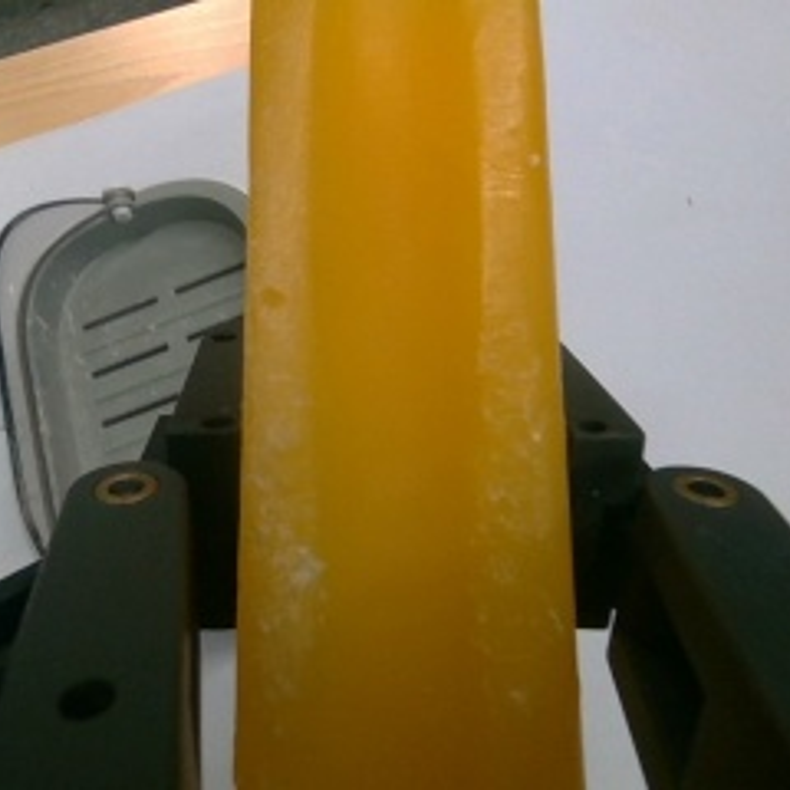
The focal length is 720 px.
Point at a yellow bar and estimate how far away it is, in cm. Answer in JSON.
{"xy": [403, 617], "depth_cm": 7.0}
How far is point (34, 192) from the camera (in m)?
0.27
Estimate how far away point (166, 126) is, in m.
0.28
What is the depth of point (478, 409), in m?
0.07
